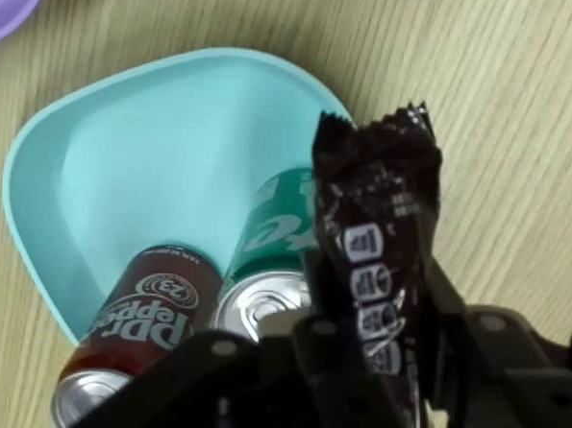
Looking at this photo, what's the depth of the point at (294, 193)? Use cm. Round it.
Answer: 31
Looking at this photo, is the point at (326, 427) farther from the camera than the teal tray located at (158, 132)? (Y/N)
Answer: N
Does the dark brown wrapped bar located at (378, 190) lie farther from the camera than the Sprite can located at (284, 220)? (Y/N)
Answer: N
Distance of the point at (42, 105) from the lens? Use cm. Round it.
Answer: 35
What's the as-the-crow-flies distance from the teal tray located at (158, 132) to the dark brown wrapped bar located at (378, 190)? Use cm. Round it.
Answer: 22
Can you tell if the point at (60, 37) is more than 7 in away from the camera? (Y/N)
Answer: Y
